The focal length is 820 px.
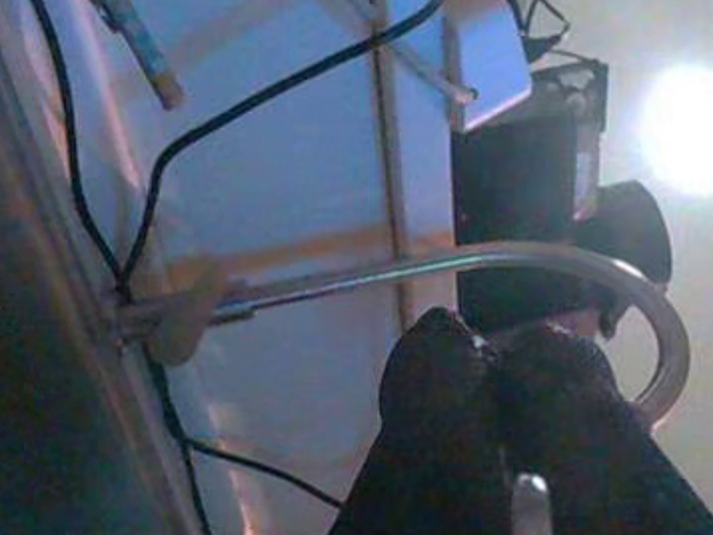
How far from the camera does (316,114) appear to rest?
1.627 feet

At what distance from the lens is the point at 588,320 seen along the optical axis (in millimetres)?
735

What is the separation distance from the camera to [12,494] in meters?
0.481

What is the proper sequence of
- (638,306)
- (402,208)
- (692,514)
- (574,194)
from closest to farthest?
(692,514) < (638,306) < (402,208) < (574,194)

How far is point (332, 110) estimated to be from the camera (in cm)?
49.6

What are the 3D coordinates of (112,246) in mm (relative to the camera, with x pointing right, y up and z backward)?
(-145, 12, -495)

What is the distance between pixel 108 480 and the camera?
0.502m

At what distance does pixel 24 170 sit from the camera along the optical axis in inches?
15.45

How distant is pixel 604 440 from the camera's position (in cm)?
7.1

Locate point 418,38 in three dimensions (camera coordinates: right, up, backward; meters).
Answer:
(0.037, 0.133, -0.475)

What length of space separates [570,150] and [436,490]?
2.133 ft

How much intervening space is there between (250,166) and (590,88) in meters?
0.395

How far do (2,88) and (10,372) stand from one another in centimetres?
15.7

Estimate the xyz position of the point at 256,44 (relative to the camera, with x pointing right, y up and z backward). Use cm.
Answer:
(-5.6, 12.5, -46.4)

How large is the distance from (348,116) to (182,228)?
4.96 inches

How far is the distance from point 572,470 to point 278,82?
1.388 feet

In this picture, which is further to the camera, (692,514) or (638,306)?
(638,306)

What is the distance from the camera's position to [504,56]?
470mm

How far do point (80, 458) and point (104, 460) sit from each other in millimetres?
14

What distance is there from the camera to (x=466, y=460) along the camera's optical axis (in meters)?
0.071

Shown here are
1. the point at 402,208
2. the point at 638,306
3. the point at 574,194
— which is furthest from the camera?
the point at 574,194

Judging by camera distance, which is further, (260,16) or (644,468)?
(260,16)

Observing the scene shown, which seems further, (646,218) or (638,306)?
(646,218)
